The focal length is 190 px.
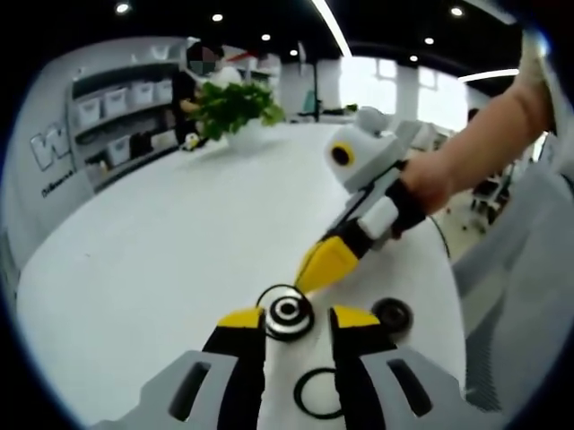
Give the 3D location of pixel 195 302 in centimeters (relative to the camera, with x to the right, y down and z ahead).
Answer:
(-10.4, 8.7, 16.8)

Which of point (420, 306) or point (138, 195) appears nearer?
point (420, 306)

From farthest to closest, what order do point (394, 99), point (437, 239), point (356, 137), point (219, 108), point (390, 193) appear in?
point (394, 99) → point (219, 108) → point (437, 239) → point (356, 137) → point (390, 193)

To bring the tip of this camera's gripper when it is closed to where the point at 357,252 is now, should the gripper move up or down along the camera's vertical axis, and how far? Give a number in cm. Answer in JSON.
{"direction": "up", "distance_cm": 3.4}

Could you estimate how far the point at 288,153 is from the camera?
627mm

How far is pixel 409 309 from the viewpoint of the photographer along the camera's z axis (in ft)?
0.427

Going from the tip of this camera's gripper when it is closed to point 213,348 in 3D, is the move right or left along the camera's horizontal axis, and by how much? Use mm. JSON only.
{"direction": "left", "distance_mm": 40}

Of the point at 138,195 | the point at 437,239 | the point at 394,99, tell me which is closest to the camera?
the point at 437,239

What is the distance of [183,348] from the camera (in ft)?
0.401

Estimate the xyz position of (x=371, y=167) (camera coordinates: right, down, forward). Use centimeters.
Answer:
(7.4, -4.9, 16.6)

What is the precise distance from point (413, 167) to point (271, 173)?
1.167 feet

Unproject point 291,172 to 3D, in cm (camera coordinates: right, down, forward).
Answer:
(-0.6, -11.7, 46.2)

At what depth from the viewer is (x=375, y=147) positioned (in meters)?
0.153

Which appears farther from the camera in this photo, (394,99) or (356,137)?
(394,99)

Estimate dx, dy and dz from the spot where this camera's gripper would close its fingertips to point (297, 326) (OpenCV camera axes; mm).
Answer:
(-1, 26, 18)

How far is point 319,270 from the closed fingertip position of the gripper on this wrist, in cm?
3.5

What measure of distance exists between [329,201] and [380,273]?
0.173m

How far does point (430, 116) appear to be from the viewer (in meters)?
3.317

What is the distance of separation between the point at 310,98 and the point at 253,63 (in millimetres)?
2093

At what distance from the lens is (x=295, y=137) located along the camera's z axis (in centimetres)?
90.3

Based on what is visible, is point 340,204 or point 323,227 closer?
point 323,227

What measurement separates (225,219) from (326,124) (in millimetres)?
1428

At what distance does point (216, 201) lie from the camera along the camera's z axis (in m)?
0.354

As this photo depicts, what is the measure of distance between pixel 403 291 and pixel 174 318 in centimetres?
24.1

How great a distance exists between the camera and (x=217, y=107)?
0.536 metres

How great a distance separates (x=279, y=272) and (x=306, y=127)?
51.53 inches

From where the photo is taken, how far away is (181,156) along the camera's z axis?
31.28 inches
